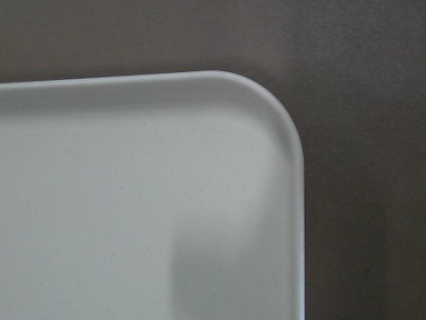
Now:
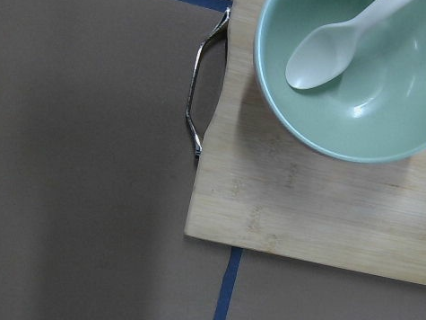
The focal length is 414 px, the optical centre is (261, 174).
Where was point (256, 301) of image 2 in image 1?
out of view
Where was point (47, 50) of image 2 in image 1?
[188, 35]
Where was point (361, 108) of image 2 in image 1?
out of view
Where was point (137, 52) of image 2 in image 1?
[355, 5]
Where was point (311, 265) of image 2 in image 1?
out of view
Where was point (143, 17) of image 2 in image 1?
out of view
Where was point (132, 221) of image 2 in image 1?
out of view
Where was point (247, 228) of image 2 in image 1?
out of view
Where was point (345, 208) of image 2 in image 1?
out of view
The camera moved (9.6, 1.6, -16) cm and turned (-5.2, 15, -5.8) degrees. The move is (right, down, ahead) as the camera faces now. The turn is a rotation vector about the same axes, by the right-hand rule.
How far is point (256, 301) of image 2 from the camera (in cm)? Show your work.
Match in image 1: out of view, so can't triangulate
Estimated depth ~ 33.5 cm
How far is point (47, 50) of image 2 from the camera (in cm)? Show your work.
Match in image 1: (188, 35)
Lens distortion: small
Corrected for the turn = (188, 35) rotated by (5.2, -15, 5.8) degrees = (82, -36)
Disparity in y = -36 - 50 = -86 px
Pixels from centre = -36 - 174 = -210 px
Depth = (focal length * move down - pixels from centre * move ahead) / disparity = (414 * 1.6 - (-210) * (-16)) / (-86) = (662.4 - 3360) / (-86) = -2697.6 / (-86) = 31.4 cm
